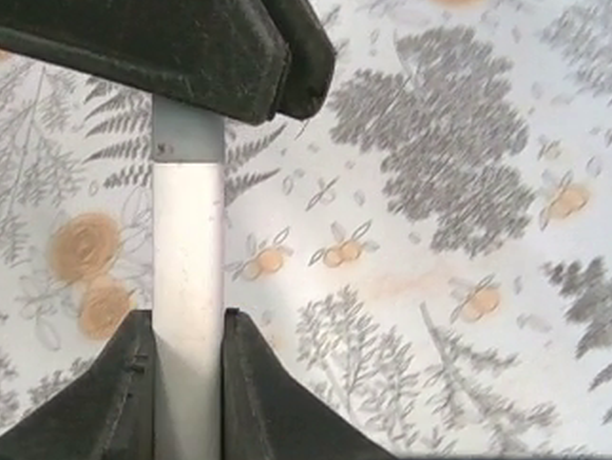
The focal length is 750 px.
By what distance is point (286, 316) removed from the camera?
330 millimetres

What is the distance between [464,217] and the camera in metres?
0.338

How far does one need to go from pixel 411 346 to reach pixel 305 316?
4.7cm

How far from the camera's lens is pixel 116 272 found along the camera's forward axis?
0.357 meters

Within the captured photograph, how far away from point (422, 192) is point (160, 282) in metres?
0.237

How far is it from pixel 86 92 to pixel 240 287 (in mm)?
167

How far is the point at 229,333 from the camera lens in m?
0.129

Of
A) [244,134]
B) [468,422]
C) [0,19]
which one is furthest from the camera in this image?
[244,134]

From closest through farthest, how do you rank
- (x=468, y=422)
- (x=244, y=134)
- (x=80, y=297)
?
(x=468, y=422) → (x=80, y=297) → (x=244, y=134)

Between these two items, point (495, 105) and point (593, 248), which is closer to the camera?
point (593, 248)

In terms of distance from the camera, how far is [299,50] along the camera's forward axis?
0.410ft

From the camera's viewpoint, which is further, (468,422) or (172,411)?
(468,422)

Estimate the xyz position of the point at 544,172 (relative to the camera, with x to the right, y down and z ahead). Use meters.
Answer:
(0.102, -0.025, 0.342)

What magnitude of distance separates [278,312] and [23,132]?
0.649 feet

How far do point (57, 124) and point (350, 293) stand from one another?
0.203 meters

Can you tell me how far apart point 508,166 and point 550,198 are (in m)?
0.024

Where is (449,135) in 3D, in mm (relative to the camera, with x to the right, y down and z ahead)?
(66, -44, 361)

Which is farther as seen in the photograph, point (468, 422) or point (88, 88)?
point (88, 88)

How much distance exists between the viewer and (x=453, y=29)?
0.393 m

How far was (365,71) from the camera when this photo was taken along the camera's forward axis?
0.390 meters

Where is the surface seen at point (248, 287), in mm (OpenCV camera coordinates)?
(-27, 26, 340)

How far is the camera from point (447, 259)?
12.98 inches

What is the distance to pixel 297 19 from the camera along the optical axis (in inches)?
4.91
